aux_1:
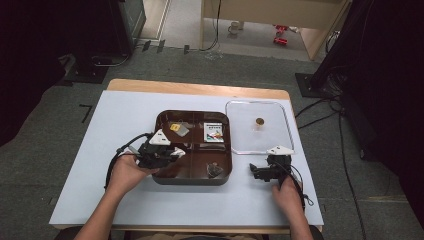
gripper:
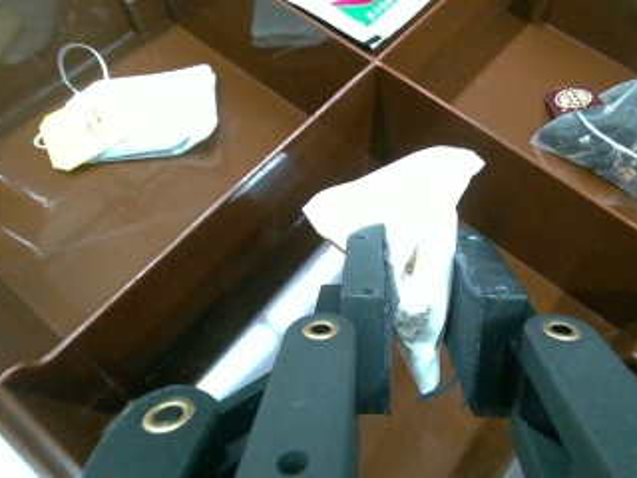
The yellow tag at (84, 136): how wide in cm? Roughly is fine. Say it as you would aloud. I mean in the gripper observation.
two centimetres

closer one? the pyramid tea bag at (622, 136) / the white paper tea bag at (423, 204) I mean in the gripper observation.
the white paper tea bag

